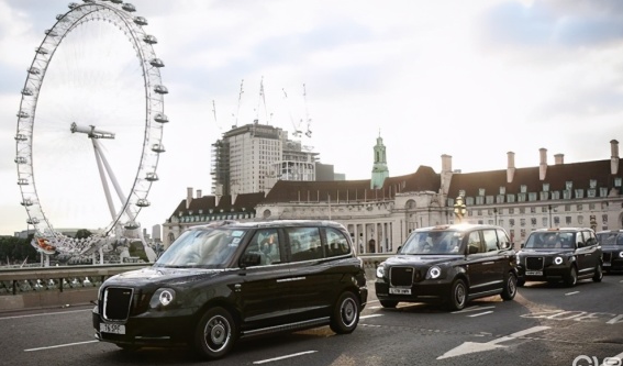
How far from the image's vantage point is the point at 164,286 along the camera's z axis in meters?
9.97

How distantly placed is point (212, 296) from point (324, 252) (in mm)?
3283

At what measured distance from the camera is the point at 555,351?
35.4ft

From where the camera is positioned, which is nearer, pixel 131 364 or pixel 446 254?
pixel 131 364

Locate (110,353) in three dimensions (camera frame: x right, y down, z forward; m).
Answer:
(-3.29, 2.79, 10.88)

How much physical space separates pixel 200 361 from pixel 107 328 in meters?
1.50

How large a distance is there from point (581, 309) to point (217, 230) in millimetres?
10233

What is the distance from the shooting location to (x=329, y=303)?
12.6 metres

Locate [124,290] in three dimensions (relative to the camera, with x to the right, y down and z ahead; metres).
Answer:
(-2.81, 1.62, 9.99)

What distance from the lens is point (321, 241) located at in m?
13.0

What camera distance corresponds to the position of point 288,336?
12.8 meters

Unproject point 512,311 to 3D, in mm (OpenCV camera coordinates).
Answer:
(4987, 3190, 16523)

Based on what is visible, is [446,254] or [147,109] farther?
[147,109]

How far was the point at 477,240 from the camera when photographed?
1861cm

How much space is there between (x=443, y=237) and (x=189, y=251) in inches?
354

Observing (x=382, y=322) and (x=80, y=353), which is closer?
(x=80, y=353)

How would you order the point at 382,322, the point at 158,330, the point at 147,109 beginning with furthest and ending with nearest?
1. the point at 147,109
2. the point at 382,322
3. the point at 158,330

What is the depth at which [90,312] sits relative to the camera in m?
17.5

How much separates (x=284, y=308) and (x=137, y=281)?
107 inches

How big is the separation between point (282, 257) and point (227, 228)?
3.66 ft

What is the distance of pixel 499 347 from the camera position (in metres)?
11.2

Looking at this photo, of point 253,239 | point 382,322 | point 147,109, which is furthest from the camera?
point 147,109

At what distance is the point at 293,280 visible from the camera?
38.8ft
